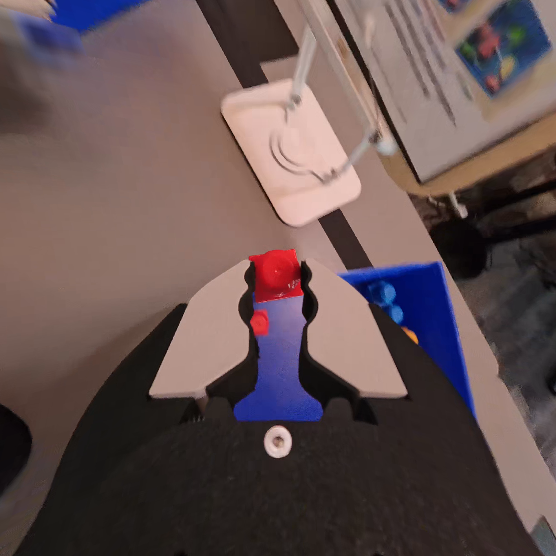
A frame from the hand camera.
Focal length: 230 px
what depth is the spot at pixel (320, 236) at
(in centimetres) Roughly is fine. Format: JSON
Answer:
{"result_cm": 37}
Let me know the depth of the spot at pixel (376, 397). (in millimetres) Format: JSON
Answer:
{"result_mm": 62}
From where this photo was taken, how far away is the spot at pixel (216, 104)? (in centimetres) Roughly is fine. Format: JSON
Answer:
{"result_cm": 35}
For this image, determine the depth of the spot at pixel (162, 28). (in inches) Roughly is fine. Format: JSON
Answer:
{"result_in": 14}
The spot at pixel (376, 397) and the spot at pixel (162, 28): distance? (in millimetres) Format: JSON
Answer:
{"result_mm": 528}
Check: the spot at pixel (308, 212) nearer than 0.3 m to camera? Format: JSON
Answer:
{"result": false}
